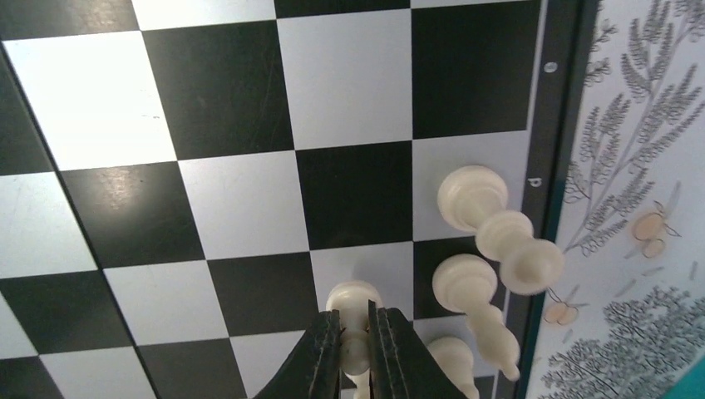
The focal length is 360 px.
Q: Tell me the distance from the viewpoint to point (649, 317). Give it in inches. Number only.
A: 5.9
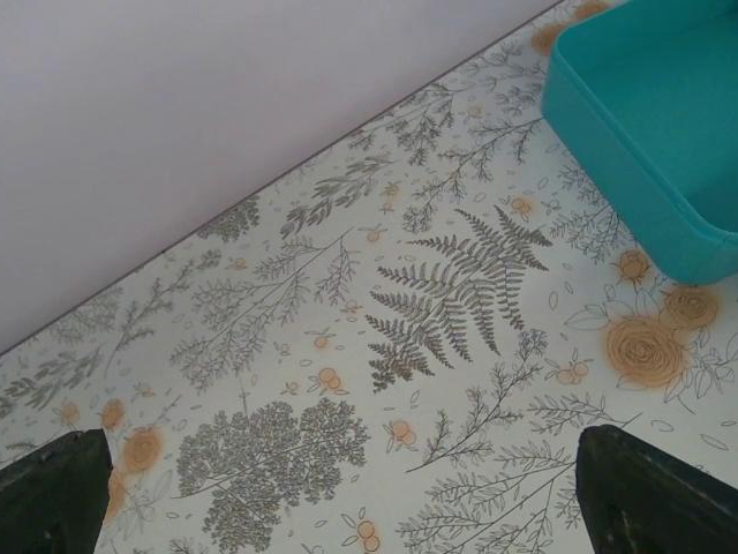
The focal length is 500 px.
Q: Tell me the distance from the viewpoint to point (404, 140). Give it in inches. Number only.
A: 16.0
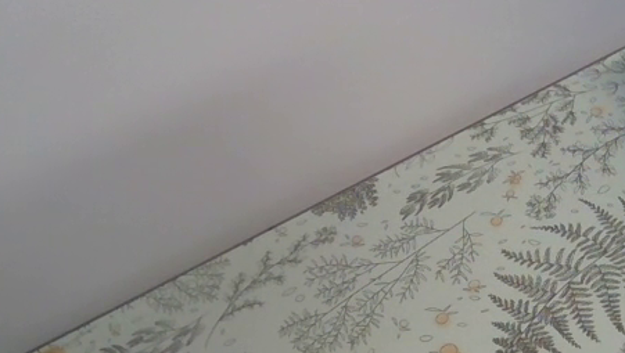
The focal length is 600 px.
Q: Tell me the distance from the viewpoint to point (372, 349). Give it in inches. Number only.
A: 15.5
